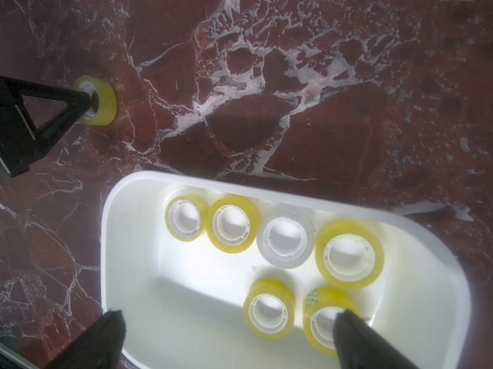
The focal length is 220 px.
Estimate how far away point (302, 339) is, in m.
0.210
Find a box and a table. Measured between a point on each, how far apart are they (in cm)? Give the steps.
Box: at (111, 219), depth ≈ 18.7 cm
Table: at (362, 120), depth ≈ 17.4 cm
Gap across the image ≈ 21.5 cm
Depth gap = 18.7 − 17.4 = 1.3 cm
Straight-line distance = √(gap across the image² + depth gap²) = √(21.5² + 1.3²) = 21.5 cm
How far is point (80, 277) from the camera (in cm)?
30.3
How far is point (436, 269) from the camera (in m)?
0.127
